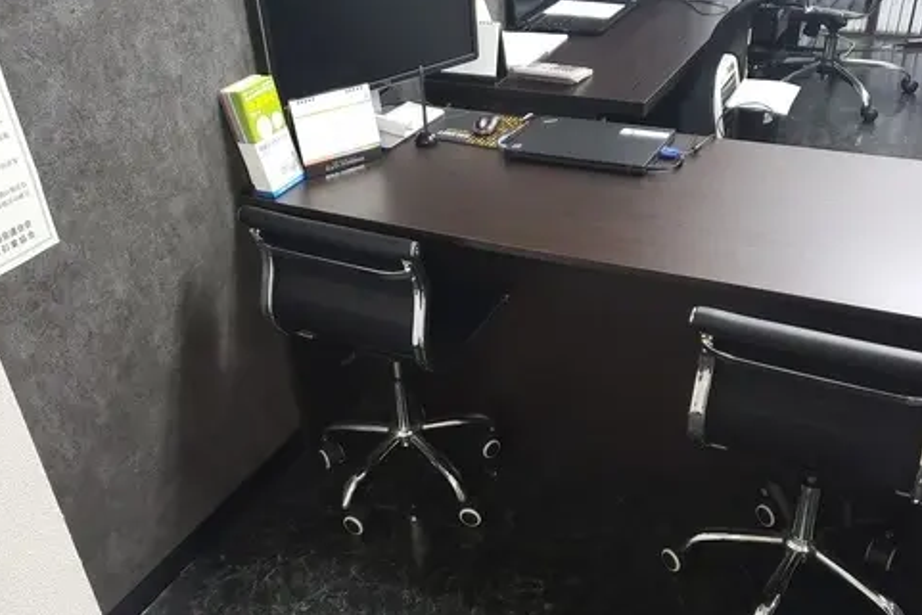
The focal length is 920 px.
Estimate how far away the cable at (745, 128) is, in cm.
230.5
